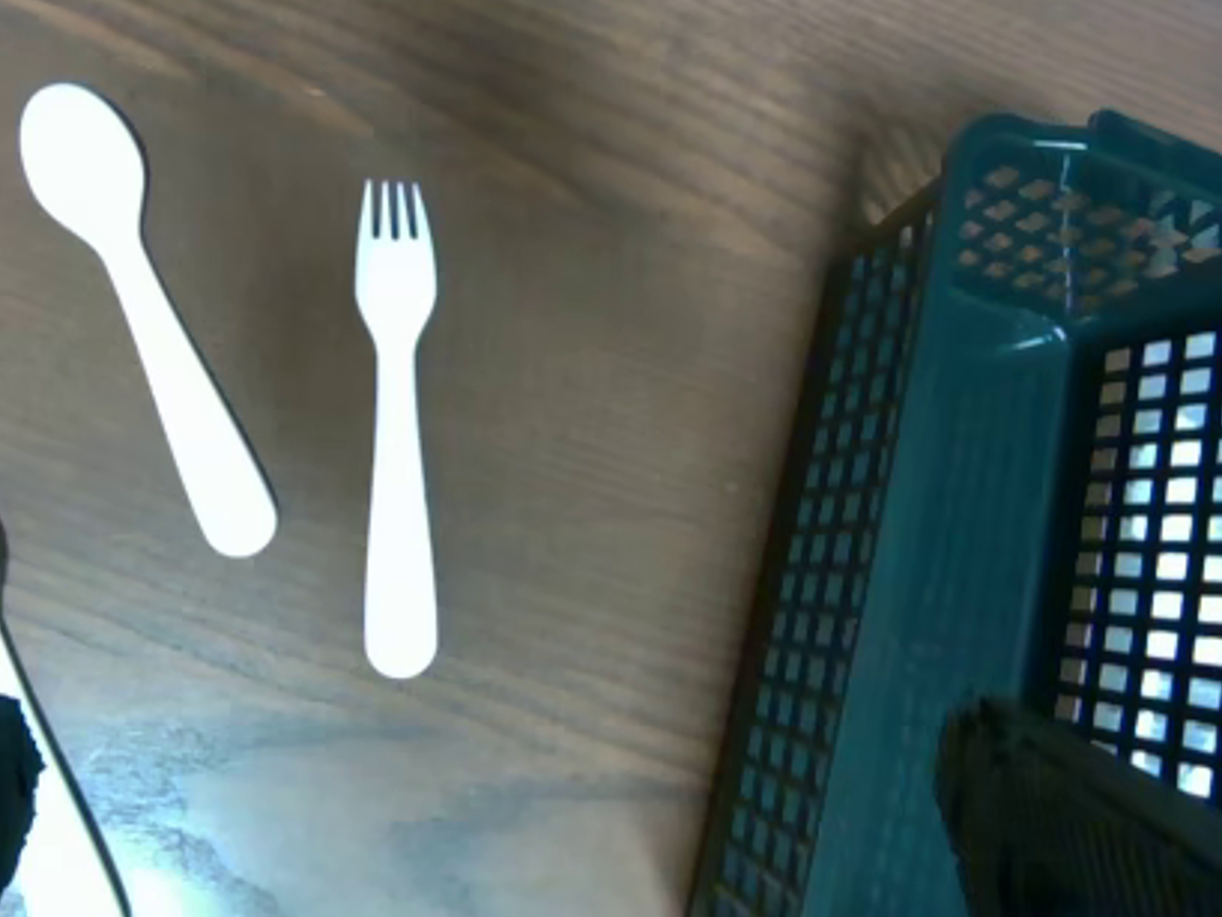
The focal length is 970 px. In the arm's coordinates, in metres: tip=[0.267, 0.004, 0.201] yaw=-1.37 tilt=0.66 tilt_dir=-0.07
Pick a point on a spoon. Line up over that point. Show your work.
Spoon: at (82, 150)
Spot straight below the gripper: (330, 627)
Gap right in the picture ~ -0.084 m
Gap up in the picture ~ 0.147 m
Picture right, in the arm's axes = (cos(yaw), sin(yaw)) = (cos(-1.37), sin(-1.37)) = (0.199, -0.980)
Picture up, in the arm's axes = (-sin(yaw), cos(yaw)) = (0.980, 0.199)
Move = gap right * picture right + gap up * picture up = -0.084 * (0.199, -0.980) + 0.147 * (0.980, 0.199) = (0.127, 0.112) m
New position = tip + move = (0.267, 0.004) + (0.127, 0.112) = (0.394, 0.116) m
Distance to move = sqrt(0.127**2 + 0.112**2) = 0.169 m
Lined up already (within 0.02 m)? 0.169 >= 0.02, so no
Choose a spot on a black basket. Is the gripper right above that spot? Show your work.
Black basket: at (1044, 506)
Spot straight below the gripper: (330, 627)
Gap right in the picture ~ 0.254 m
Gap up in the picture ~ 0.043 m
Picture right, in the arm's axes = (cos(yaw), sin(yaw)) = (cos(-1.37), sin(-1.37)) = (0.199, -0.980)
Picture up, in the arm's axes = (-sin(yaw), cos(yaw)) = (0.980, 0.199)
Move = gap right * picture right + gap up * picture up = 0.254 * (0.199, -0.980) + 0.043 * (0.980, 0.199) = (0.093, -0.240) m
New position = tip + move = (0.267, 0.004) + (0.093, -0.240) = (0.360, -0.236) m
Distance to move = sqrt(0.093**2 + (-0.240)**2) = 0.257 m
Lined up (within 0.02 m)? 0.257 >= 0.02, so no
